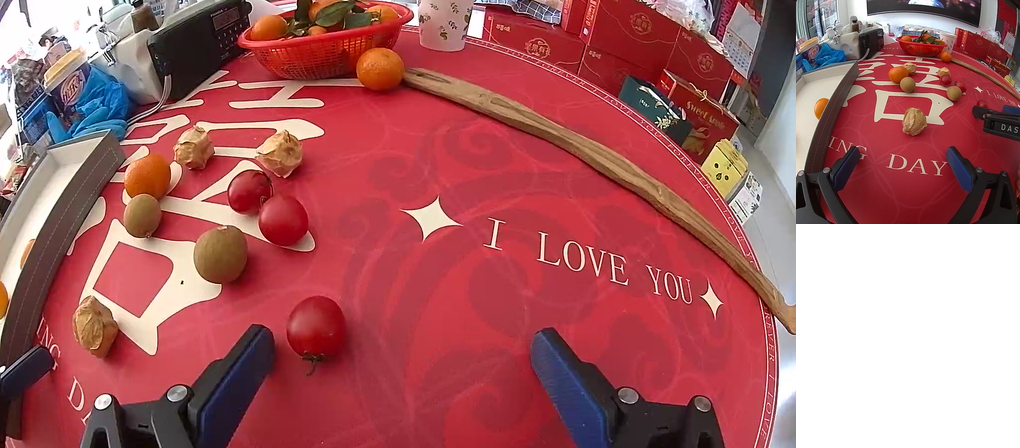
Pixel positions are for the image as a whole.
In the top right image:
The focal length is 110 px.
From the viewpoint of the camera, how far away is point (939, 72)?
209 mm

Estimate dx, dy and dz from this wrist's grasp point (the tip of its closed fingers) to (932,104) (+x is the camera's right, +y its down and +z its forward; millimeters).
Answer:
(45, -54, 35)

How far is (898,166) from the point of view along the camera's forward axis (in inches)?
4.00

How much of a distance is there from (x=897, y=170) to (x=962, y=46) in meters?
1.556

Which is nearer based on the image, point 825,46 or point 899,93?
point 899,93

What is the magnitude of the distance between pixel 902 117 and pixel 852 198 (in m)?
0.122

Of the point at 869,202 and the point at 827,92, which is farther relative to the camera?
the point at 827,92

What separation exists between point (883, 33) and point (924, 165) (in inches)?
18.11

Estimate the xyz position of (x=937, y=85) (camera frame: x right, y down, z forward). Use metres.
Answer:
(0.057, -0.052, 0.198)

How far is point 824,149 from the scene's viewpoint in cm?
9.7

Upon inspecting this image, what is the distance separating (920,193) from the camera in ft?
0.272

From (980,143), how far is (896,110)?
0.435 ft

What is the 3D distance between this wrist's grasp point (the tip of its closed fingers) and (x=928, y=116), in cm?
5.4

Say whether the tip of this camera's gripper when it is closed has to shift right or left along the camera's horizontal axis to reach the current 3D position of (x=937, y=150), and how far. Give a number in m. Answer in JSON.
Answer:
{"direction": "right", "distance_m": 0.042}

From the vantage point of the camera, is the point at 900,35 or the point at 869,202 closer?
the point at 869,202

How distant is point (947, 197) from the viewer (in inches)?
3.09

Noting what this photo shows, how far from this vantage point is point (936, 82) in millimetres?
206

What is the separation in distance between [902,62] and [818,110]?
229mm

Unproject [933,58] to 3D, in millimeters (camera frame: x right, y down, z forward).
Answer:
(82, -171, 300)

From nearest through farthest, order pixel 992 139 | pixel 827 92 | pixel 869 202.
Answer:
pixel 869 202 < pixel 992 139 < pixel 827 92

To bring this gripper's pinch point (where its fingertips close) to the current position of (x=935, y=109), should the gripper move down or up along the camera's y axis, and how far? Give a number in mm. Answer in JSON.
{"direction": "up", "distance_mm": 46}

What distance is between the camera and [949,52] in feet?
1.189

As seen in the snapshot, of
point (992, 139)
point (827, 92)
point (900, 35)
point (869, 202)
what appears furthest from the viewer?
point (900, 35)

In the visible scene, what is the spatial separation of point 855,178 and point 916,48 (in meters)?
0.319

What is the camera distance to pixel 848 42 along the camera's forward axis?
0.232m

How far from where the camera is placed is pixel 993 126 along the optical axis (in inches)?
3.41

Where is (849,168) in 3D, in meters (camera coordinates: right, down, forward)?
(-0.053, 0.052, 0.076)
